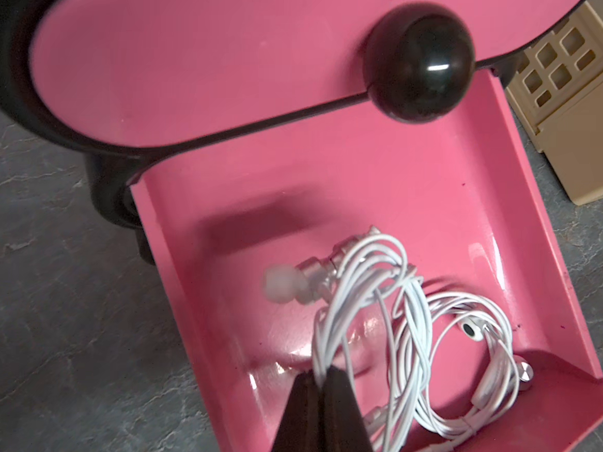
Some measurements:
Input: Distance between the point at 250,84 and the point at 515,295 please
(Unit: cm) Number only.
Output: 18.3
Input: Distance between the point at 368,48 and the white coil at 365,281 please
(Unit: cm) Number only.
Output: 6.2
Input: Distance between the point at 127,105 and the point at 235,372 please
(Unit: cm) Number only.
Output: 10.4
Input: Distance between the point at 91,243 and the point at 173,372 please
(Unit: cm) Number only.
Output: 8.6
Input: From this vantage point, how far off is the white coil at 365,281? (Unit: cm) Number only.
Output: 10.5
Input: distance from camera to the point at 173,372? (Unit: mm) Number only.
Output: 202
